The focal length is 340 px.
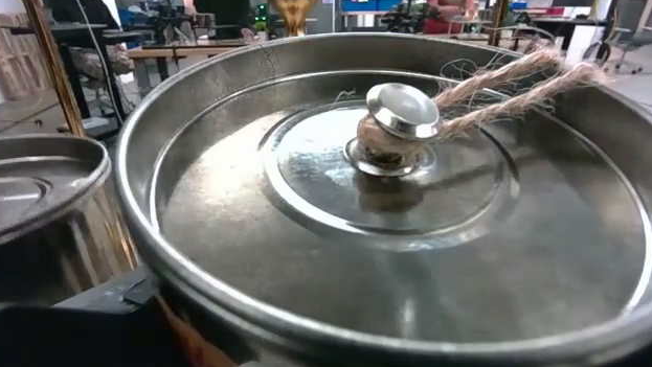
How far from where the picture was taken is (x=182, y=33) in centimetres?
308.3

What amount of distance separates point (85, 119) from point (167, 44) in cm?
124.4

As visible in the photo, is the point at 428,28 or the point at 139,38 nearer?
the point at 139,38

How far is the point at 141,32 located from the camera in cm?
282.5

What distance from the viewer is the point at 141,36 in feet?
9.275

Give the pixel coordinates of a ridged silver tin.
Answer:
[385, 193]

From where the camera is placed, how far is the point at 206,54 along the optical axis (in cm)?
269.4

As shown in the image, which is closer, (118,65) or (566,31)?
(118,65)

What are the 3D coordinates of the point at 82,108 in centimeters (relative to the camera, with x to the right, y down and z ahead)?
(-239.6, -74.0, 329.5)

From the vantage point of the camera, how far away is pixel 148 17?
2854 millimetres

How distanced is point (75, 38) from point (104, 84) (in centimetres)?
48.1

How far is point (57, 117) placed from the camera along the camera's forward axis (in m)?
3.674

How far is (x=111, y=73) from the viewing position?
9.572 ft

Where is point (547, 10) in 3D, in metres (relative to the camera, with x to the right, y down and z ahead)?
(2.066, -1.608, 3.141)

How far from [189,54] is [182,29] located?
0.615 m

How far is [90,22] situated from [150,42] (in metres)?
0.451

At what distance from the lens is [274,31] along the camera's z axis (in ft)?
9.839
